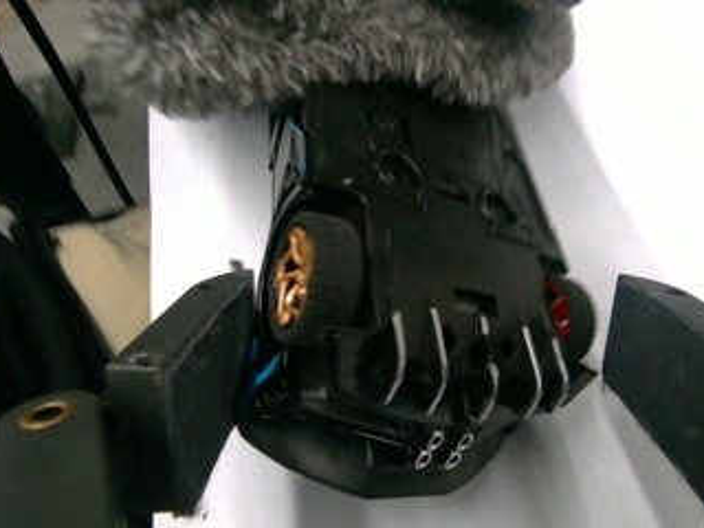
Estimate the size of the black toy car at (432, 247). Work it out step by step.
True size ≈ 7.8 cm
Opposite edges: (406, 494), (448, 104)
Size in the image = sqrt((448 - 406)^2 + (494 - 104)^2) = 392 px
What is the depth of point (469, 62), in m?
0.10
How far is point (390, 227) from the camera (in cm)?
7.6
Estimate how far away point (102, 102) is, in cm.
117.7
